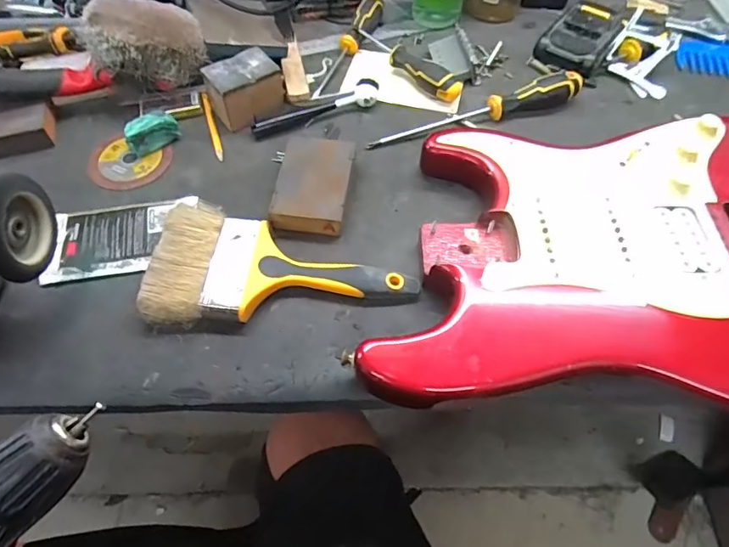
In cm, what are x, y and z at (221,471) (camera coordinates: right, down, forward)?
(-33.5, 46.4, 111.4)

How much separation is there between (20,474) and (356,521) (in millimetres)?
450

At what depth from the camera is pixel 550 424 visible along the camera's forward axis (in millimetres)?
1097

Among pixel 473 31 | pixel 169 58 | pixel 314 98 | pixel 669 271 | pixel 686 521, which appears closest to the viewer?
pixel 669 271

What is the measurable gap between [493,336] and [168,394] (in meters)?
0.259

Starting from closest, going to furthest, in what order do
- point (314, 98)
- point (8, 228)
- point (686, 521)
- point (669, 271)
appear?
point (8, 228)
point (669, 271)
point (314, 98)
point (686, 521)

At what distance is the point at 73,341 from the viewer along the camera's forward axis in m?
0.406

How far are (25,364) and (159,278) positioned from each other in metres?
0.143

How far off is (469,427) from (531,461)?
0.150m

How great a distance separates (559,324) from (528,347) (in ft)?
0.107

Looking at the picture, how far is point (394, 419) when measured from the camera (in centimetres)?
106.1

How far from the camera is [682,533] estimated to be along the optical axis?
1026 mm

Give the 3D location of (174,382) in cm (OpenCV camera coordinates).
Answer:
(-15.5, 8.9, 38.5)

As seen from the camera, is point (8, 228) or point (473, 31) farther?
point (473, 31)

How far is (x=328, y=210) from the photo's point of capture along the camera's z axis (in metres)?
0.455

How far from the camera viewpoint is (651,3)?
0.685 meters

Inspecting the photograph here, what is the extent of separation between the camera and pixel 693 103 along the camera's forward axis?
581 mm

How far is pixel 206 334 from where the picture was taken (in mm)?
409

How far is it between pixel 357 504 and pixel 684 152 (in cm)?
49.9

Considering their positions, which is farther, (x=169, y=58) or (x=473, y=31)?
(x=473, y=31)

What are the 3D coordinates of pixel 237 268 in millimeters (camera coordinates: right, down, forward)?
(-111, -4, 413)

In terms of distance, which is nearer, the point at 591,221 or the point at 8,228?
the point at 8,228

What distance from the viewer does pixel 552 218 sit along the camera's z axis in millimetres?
422
